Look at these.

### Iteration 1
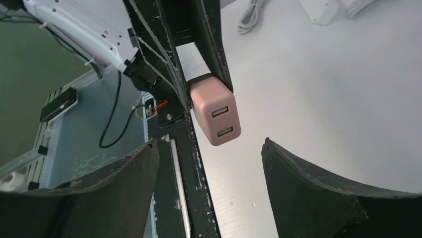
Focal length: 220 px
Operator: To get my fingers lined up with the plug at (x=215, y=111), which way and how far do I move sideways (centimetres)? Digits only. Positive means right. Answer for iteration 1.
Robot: 0.3

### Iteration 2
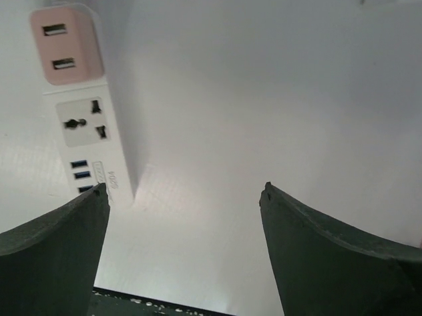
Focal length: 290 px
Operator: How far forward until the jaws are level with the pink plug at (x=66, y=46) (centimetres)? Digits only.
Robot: 6.5

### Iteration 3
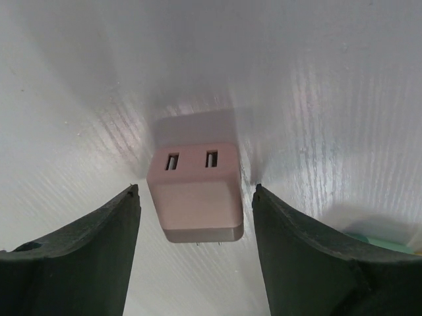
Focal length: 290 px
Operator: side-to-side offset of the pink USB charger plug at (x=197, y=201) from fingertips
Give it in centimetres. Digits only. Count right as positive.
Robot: 0.1

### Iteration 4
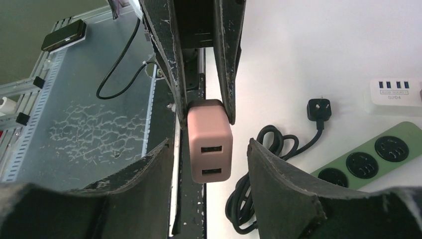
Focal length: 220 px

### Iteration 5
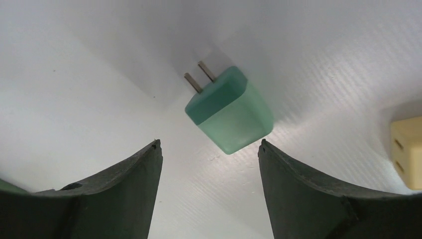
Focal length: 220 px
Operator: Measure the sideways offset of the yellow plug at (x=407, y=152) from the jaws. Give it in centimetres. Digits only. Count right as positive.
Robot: 11.3
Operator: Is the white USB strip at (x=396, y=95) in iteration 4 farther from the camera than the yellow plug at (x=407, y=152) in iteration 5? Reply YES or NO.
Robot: YES
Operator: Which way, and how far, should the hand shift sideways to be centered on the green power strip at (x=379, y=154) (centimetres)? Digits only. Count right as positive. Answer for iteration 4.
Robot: 22.5
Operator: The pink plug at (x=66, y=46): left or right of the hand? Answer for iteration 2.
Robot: left
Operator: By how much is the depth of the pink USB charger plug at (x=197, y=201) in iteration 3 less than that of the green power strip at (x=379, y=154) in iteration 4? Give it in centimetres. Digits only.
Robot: 15.8
